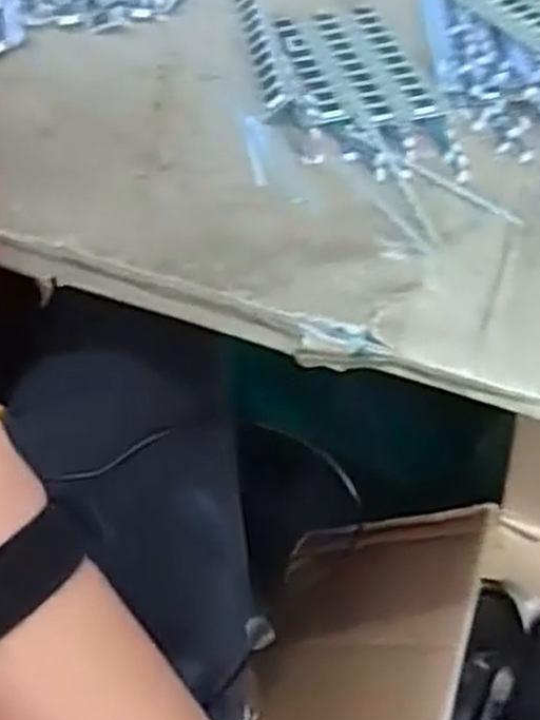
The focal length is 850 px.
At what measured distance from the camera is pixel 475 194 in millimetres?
512

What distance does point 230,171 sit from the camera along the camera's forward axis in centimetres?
52.1

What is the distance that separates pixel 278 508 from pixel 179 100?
2.192ft

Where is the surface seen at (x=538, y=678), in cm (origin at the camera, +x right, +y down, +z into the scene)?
(20.9, 24.5, 66.3)

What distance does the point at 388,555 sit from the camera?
661mm

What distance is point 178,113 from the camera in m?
0.55

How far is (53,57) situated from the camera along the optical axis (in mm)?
588

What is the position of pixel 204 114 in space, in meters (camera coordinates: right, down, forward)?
(-0.043, -0.163, 0.552)

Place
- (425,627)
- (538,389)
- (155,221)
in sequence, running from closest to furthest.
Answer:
(538,389) < (155,221) < (425,627)

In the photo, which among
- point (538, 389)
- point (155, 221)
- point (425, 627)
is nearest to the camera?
point (538, 389)

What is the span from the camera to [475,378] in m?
0.45

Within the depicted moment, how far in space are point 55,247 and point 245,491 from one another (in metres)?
0.69

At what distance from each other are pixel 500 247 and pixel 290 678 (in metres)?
0.35

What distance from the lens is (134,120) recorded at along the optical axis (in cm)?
54.7

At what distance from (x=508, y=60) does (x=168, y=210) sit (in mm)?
255

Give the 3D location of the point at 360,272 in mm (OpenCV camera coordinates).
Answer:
(52, -51, 481)

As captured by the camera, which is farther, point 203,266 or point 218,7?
point 218,7

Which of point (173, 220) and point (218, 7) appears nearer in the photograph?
point (173, 220)

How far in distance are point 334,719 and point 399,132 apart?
1.298ft

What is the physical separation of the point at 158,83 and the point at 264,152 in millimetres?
100

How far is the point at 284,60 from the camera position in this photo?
57.7 centimetres

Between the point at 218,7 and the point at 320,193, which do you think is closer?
the point at 320,193

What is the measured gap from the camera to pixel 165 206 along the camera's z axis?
0.50 meters
